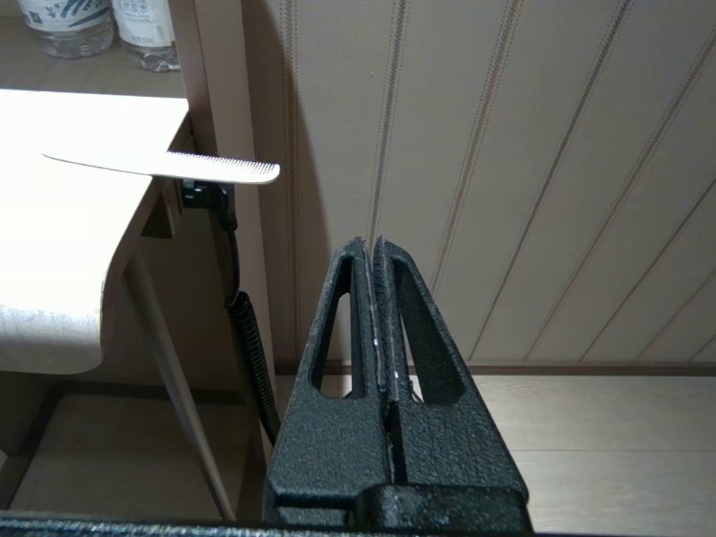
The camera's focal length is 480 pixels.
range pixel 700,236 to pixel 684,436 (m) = 0.54
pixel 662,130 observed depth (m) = 0.68
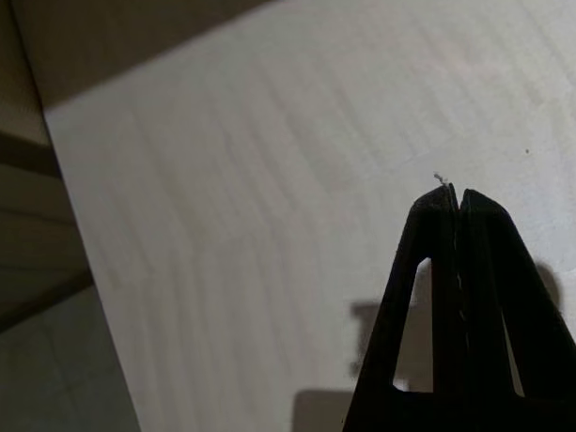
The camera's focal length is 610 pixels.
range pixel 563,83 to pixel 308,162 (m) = 0.09
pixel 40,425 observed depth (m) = 1.13
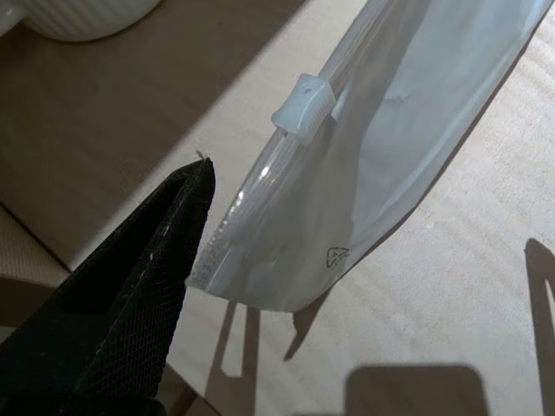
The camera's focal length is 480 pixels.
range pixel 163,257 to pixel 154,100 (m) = 0.14
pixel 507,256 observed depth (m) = 0.16
